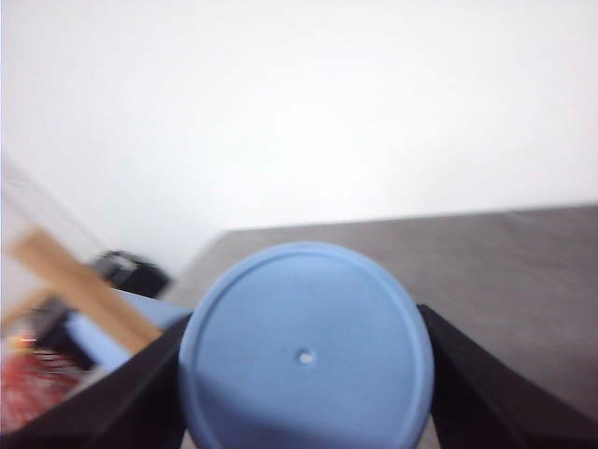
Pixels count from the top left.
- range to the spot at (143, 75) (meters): 0.755
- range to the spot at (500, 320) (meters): 0.427
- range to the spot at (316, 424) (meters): 0.085
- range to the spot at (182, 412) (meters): 0.073
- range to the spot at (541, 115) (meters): 0.449
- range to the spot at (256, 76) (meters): 0.627
